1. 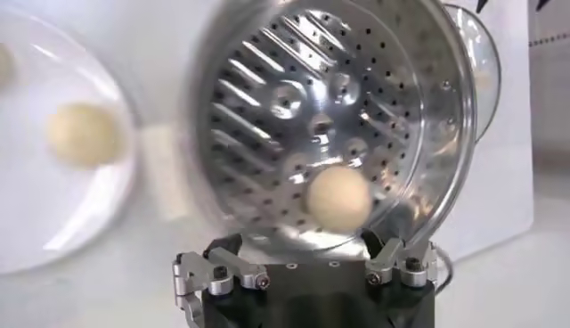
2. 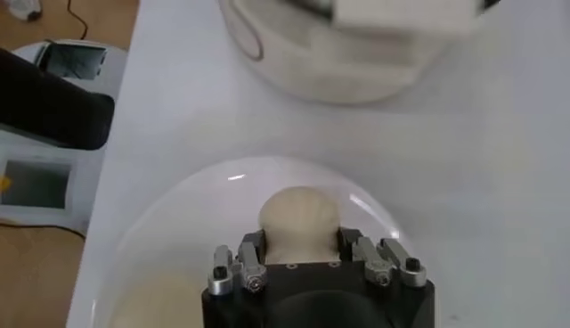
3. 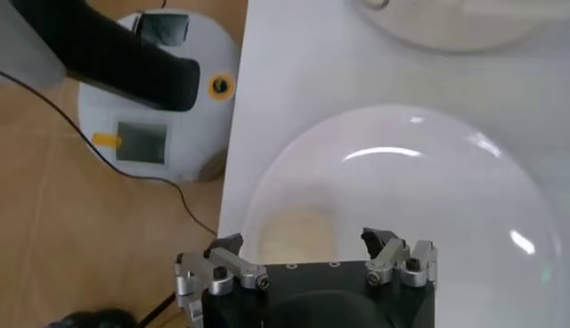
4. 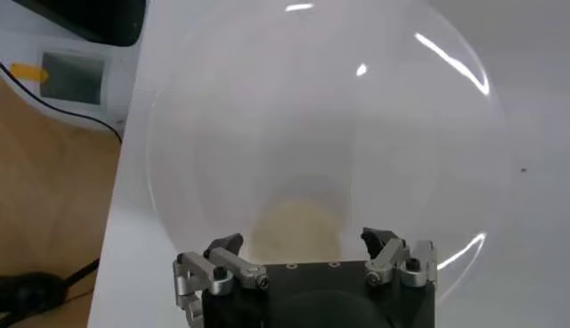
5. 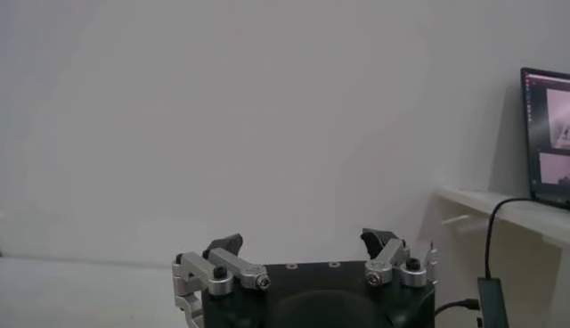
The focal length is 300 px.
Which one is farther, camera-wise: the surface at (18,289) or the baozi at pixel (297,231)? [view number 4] The surface at (18,289)
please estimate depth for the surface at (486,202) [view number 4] About 26.3 centimetres
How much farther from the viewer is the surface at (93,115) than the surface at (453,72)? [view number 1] About 7.1 centimetres
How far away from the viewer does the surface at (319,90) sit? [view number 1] About 31.7 centimetres
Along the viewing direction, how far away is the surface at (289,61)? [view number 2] About 27.6 centimetres
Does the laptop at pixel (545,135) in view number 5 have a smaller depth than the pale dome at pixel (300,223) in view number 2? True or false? False
